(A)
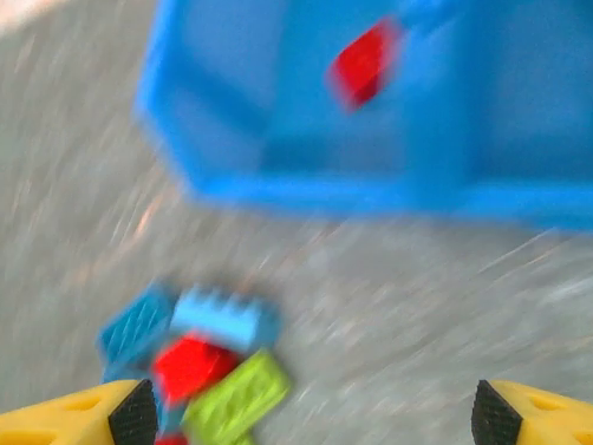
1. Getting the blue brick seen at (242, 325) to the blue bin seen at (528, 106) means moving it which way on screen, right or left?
right
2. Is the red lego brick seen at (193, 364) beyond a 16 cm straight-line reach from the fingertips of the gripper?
Yes.
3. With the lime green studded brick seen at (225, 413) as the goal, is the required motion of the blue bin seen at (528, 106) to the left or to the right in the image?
left
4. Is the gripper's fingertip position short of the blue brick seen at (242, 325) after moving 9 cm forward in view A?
Yes.
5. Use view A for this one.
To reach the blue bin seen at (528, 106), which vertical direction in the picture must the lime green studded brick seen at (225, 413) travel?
up
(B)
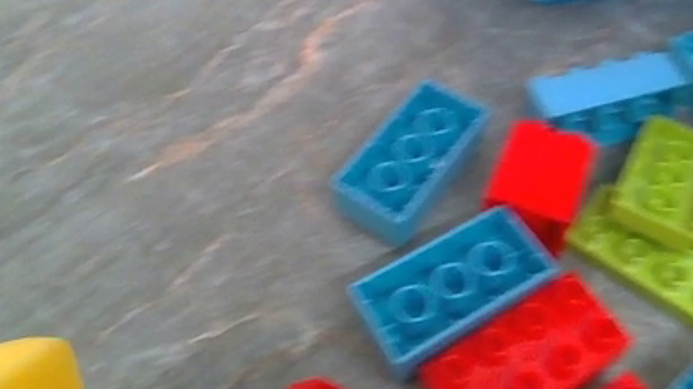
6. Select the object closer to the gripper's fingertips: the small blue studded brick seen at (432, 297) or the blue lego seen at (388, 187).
small blue studded brick
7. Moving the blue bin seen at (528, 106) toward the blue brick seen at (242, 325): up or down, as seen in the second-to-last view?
down
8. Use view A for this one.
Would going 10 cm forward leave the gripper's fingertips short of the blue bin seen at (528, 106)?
Yes.
